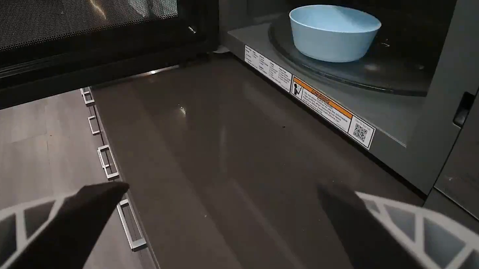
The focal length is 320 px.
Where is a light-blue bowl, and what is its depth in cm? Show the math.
Location: (331, 33)
Opposite edges: (291, 28), (373, 39)
Size in the image = √((373 − 291)² + (39 − 28)²) = 83 px
Physical size ≈ 10.2 cm
Distance = focal length × physical size ÷ size in the image = 320 × 10.2 ÷ 83 = 39.3 cm
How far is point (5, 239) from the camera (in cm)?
6.9
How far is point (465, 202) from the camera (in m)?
0.207
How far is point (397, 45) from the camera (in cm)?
46.8
